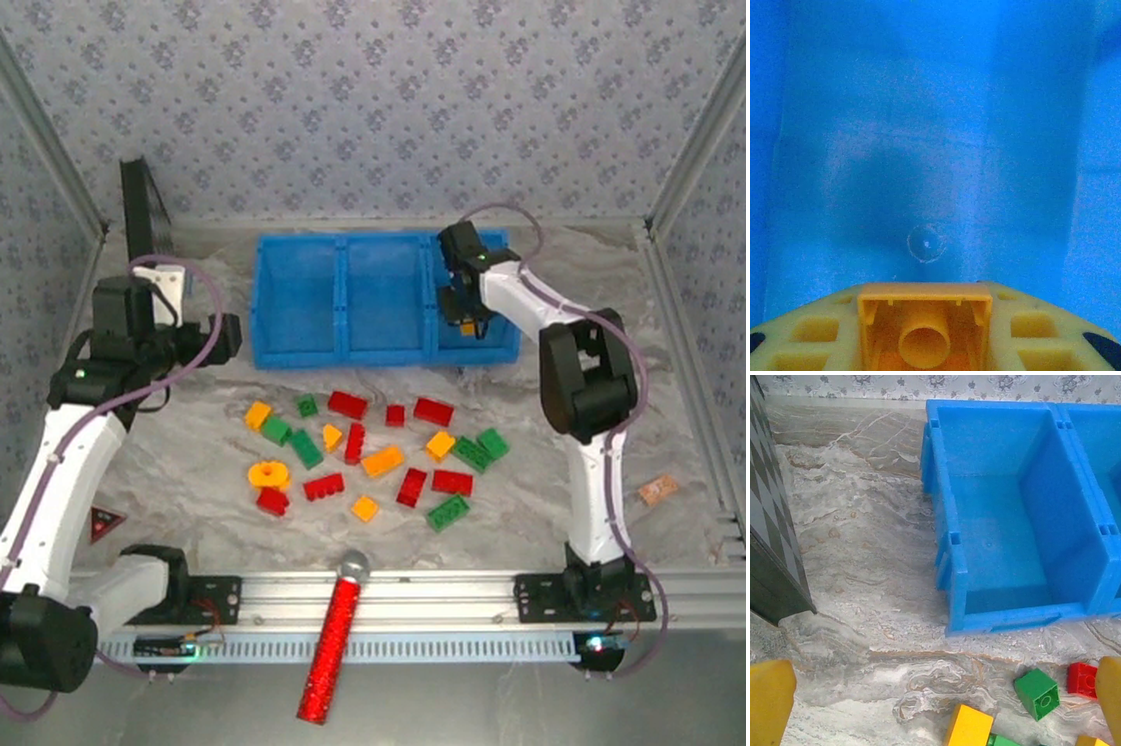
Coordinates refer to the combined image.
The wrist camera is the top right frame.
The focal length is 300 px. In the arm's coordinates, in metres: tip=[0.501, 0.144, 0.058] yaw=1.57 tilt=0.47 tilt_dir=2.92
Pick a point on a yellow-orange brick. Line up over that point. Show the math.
Yellow-orange brick: at (924, 307)
Where the gripper would land: (922, 300)
Gap right in the image ≈ -0.002 m
Gap up in the image ≈ 0.006 m (measured in the arm's xy plane; from this camera angle, the point appears below the landing spot)
Image right, in the arm's axes = (cos(yaw), sin(yaw)) = (cos(1.57), sin(1.57)) = (0.001, 1.000)
Image up, in the arm's axes = (-sin(yaw), cos(yaw)) = (-1.000, 0.001)
Move = gap right × image right + gap up × image up = -0.002 × (0.001, 1.000) + 0.006 × (-1.000, 0.001) = (-0.006, -0.002) m
New position = tip + move = (0.501, 0.144) + (-0.006, -0.002) = (0.495, 0.142) m
Length of the move = √((-0.006)² + (-0.002)²) = 0.006 m
Lined up already (within 0.02 m)? 0.006 < 0.02, so yes
